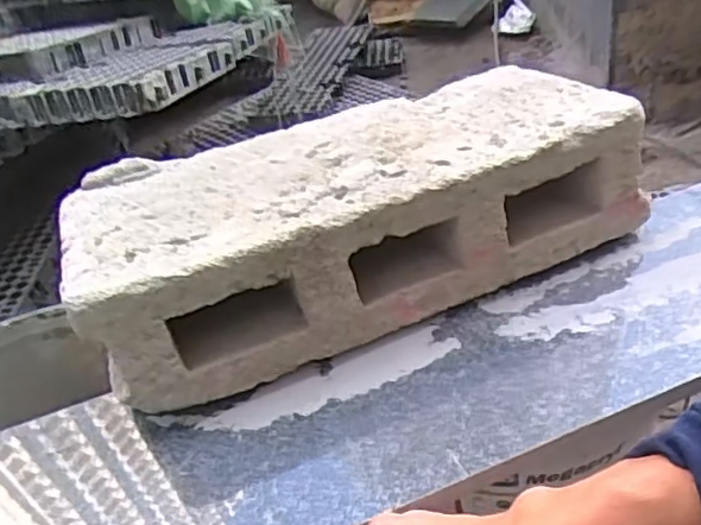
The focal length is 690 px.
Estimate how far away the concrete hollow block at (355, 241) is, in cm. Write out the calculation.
Endpoints: (61, 301), (639, 156)
True size ≈ 45.1 cm
Apparent size = sqrt((639 - 61)^2 + (301 - 156)^2) = 596 px
Depth = focal length * true size / apparent size = 690 * 45.1 / 596 = 52.2 cm
